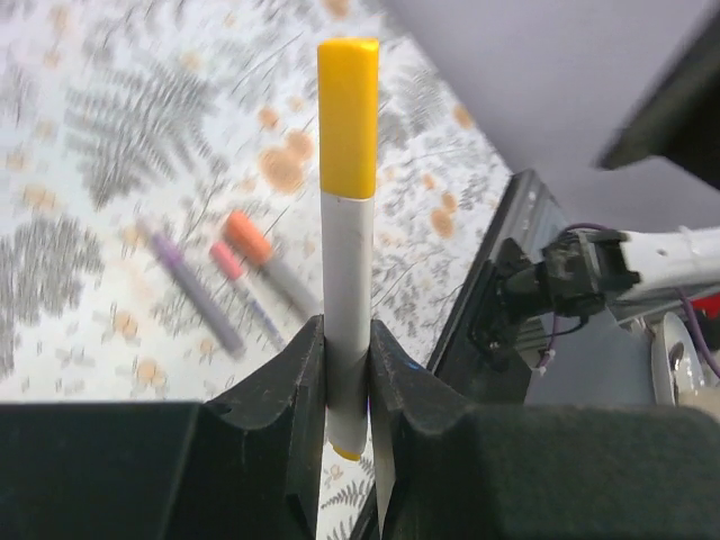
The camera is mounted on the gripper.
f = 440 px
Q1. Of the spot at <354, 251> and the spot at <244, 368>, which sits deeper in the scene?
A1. the spot at <244, 368>

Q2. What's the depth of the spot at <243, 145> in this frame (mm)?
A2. 392 millimeters

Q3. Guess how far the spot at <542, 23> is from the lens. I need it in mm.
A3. 596 millimeters

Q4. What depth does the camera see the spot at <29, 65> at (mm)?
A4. 301 millimeters

